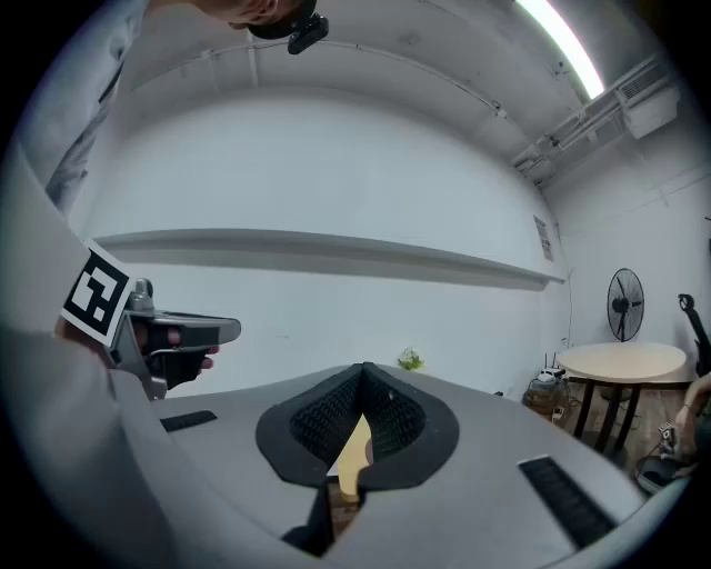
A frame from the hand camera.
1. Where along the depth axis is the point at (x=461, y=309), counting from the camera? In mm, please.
1063 millimetres
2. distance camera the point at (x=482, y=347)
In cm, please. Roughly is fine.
106 centimetres
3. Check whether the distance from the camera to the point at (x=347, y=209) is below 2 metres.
yes
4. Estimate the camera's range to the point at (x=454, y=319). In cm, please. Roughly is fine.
103 centimetres
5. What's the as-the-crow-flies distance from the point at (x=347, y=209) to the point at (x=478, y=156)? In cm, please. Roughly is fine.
183 centimetres
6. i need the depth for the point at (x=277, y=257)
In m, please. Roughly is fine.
0.82 metres
